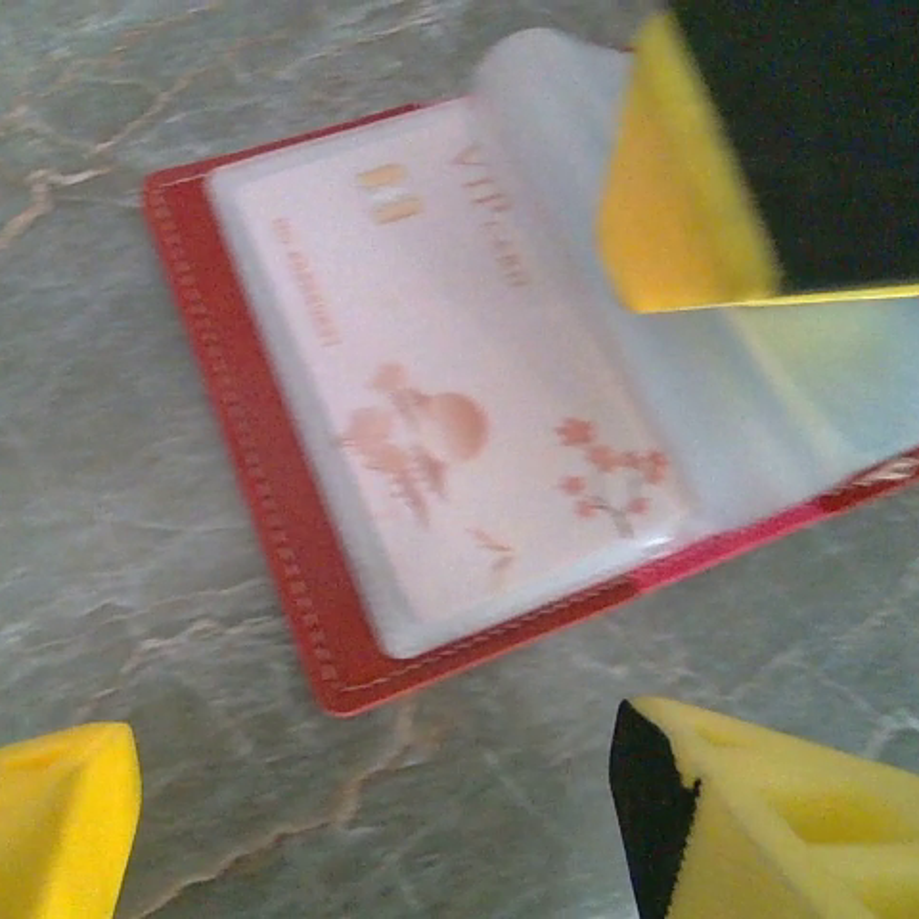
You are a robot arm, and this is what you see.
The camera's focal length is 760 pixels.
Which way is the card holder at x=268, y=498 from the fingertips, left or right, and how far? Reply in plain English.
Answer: 18 mm to the left or so.
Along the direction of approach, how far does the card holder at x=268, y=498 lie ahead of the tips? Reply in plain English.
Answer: About 43 mm along the axis.
